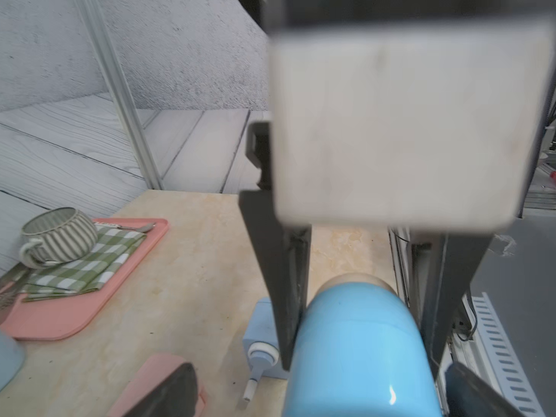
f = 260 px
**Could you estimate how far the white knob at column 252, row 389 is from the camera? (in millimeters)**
295 mm.

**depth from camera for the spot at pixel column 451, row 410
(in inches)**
3.0 in.

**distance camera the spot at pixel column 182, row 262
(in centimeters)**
52.2 cm.

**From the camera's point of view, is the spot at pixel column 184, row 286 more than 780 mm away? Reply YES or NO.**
NO.

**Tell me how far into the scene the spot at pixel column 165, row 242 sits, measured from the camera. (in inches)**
23.1 in.

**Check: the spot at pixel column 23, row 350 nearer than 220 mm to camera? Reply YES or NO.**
NO.

